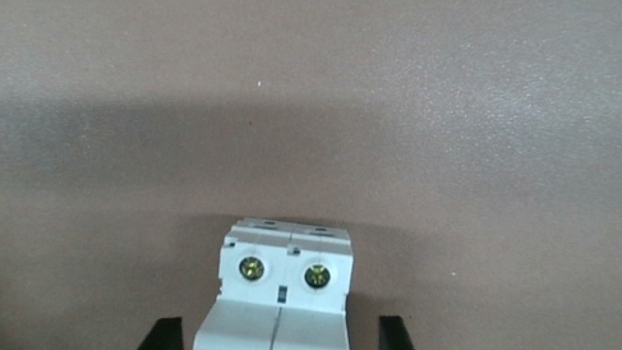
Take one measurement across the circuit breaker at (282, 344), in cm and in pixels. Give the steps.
Physical span ~ 3.6 cm
Endpoints: (195, 338), (350, 349)
Span in pixels = sqrt((350 - 195)**2 + (349 - 338)**2) = 155 px
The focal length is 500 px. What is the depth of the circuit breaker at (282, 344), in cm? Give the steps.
Depth = focal length * physical span / span in pixels = 500 * 3.6 / 155 = 11.6 cm
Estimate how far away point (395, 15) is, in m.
0.17
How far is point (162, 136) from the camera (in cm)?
17.1
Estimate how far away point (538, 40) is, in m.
0.17
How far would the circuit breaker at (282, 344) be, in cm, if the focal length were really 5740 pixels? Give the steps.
Depth = focal length * physical span / span in pixels = 5740 * 3.6 / 155 = 133.3 cm
